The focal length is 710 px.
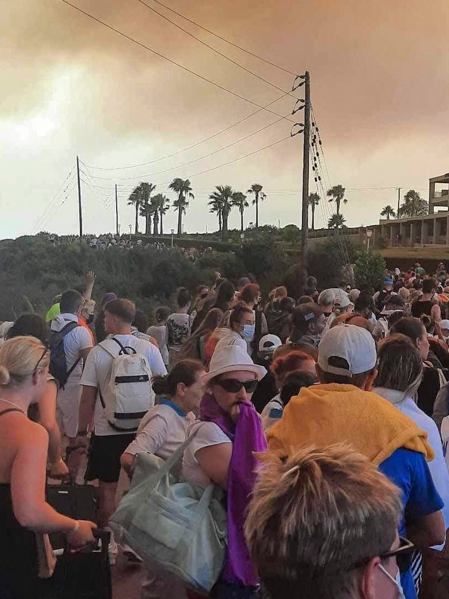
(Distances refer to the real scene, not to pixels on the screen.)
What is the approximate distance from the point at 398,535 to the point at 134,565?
3.76 meters

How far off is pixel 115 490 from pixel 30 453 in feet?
9.43

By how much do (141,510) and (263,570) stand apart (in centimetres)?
178

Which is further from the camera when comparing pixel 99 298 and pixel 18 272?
pixel 99 298

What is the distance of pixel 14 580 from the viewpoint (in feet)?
9.45

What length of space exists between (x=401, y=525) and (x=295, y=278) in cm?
1915

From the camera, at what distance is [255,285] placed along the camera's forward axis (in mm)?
9076

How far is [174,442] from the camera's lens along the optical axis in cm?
411

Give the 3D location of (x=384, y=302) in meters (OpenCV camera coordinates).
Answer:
(2.80, 0.06, 12.25)

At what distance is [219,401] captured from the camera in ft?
10.5

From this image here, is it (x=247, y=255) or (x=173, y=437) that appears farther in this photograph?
(x=247, y=255)

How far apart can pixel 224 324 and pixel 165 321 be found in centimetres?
249

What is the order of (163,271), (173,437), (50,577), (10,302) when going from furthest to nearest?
(163,271) > (10,302) > (173,437) > (50,577)

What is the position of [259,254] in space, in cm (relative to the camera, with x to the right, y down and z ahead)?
(121, -155, 2435)

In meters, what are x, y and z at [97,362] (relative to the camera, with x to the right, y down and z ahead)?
(-1.00, 0.50, 5.64)

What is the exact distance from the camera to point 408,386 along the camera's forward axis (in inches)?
125

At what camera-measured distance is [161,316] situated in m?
9.92

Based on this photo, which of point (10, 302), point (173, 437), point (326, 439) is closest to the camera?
point (326, 439)

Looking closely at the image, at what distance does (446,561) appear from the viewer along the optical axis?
5.01 m

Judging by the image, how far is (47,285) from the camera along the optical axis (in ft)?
35.5

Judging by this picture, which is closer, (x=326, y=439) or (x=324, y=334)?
(x=326, y=439)

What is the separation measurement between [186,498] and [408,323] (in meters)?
2.95

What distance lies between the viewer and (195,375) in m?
4.18
